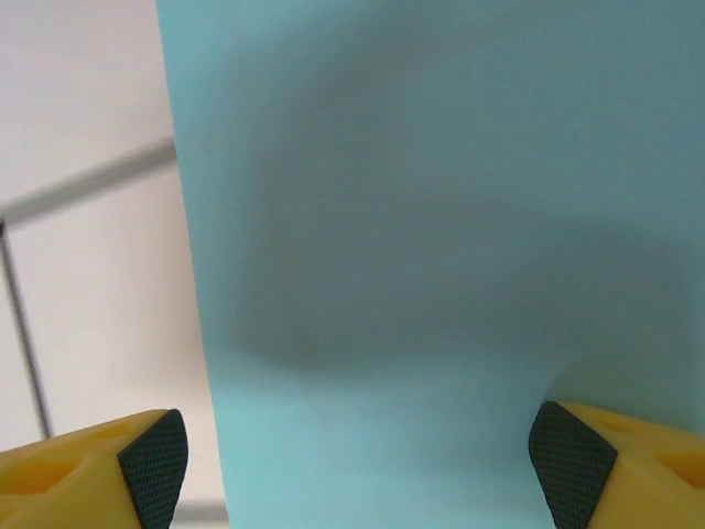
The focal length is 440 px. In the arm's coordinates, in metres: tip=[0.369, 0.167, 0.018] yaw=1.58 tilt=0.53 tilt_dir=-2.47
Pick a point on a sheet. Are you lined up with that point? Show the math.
Sheet: pixel (441, 220)
Spot straight below the gripper: (377, 410)
Offset right in the picture ≈ 0.015 m
Offset up in the picture ≈ 0.044 m
Picture right, in the arm's axes = (cos(yaw), sin(yaw)) = (cos(1.58), sin(1.58)) = (-0.009, 1.000)
Picture up, in the arm's axes = (-sin(yaw), cos(yaw)) = (-1.000, -0.009)
Move = offset right · picture right + offset up · picture up = 0.015 · (-0.009, 1.000) + 0.044 · (-1.000, -0.009) = (-0.044, 0.015) m
Goal = tip + move = (0.369, 0.167) + (-0.044, 0.015) = (0.325, 0.182) m
Length of the move = √((-0.044)² + 0.015²) = 0.046 m
Lined up (within 0.02 m)? 0.046 ≥ 0.02, so no
